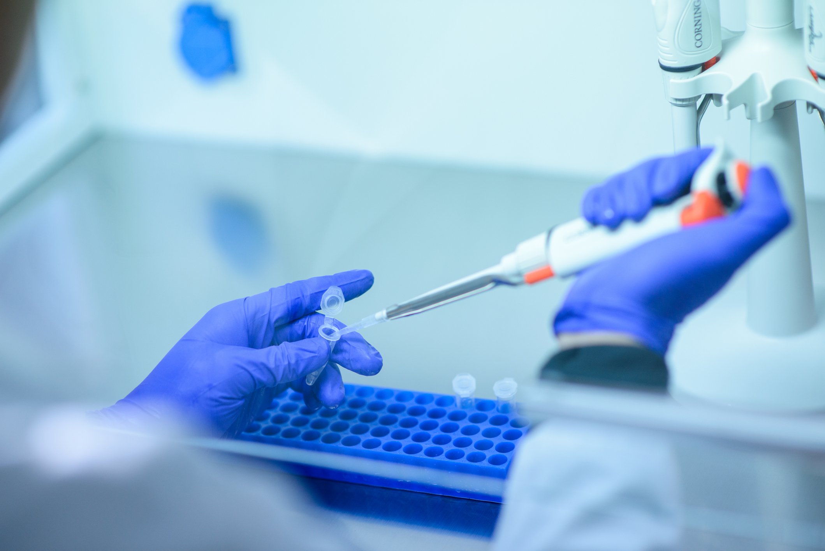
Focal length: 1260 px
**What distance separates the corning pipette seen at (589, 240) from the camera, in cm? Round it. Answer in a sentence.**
Measured from the camera, the corning pipette seen at (589, 240) is 59 cm away.

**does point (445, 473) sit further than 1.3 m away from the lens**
no

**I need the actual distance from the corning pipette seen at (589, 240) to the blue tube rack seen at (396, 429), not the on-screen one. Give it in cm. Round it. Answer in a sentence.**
A straight line from the corning pipette seen at (589, 240) to the blue tube rack seen at (396, 429) would be 16 cm long.

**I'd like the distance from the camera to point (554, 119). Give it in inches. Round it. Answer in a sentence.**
The camera is separated from point (554, 119) by 38 in.

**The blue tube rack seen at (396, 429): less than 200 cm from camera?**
yes

